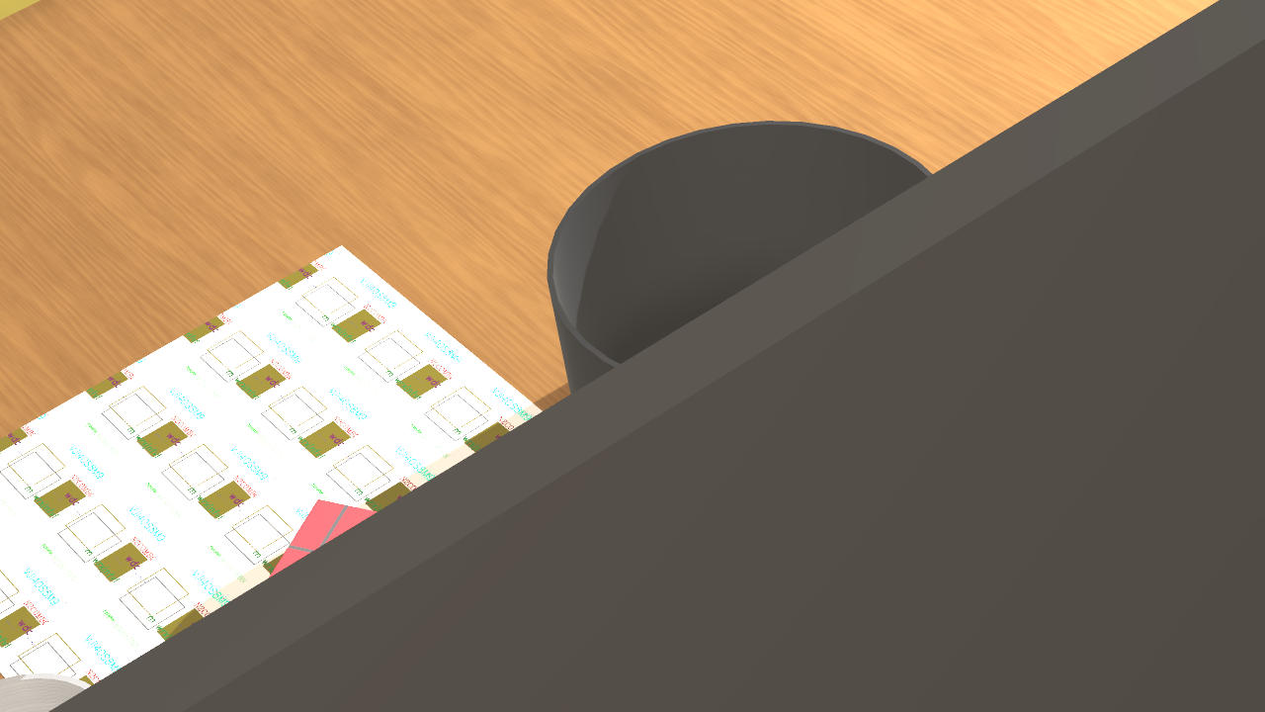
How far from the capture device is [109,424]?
1448mm

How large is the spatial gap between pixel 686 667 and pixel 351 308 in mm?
830

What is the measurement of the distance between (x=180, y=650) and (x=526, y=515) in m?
0.082

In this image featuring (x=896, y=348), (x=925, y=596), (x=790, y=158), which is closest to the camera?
(x=896, y=348)

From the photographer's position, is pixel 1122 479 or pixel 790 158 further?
pixel 790 158

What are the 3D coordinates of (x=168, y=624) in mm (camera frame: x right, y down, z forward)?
(-224, 130, 1338)

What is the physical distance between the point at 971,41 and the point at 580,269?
0.355 meters

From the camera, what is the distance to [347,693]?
0.613 metres

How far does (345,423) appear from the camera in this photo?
4.689ft

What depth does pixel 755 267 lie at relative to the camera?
1.450 m

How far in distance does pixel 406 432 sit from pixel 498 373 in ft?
0.200

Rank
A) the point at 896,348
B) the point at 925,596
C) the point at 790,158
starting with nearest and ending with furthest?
the point at 896,348, the point at 925,596, the point at 790,158

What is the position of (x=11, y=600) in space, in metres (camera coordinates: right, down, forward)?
(-0.306, 0.120, 1.361)

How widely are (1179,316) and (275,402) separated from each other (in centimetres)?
77.1

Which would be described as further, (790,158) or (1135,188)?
(790,158)

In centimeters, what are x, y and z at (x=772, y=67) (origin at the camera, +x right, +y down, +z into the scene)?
(8.2, -16.8, 161.4)

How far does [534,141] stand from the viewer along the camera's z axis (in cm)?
158.7

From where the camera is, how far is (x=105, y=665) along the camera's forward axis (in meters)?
1.323

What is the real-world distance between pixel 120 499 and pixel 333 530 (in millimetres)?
183

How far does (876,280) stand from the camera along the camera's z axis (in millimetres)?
659

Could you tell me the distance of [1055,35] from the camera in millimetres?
1608

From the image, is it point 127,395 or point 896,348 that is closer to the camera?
point 896,348

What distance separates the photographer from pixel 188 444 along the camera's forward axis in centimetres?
143.0
